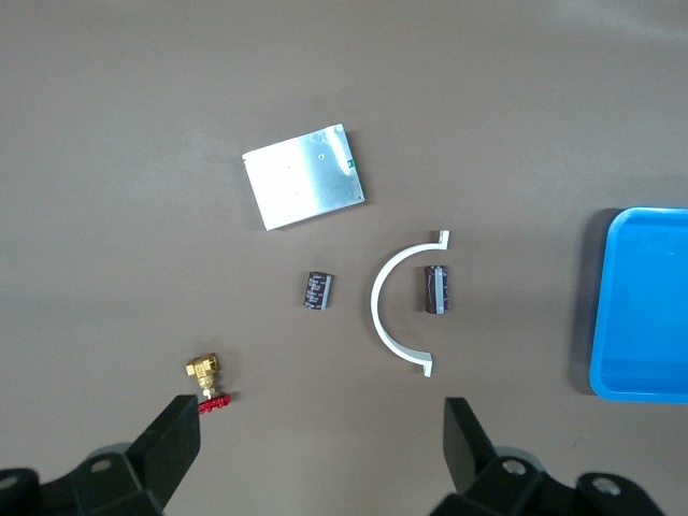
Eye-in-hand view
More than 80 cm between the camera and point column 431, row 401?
No
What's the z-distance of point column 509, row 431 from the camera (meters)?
0.604 m
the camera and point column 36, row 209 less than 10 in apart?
No
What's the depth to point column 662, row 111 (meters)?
0.542 m
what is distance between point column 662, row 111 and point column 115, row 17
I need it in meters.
0.722 m
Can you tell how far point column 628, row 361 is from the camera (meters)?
0.585 m
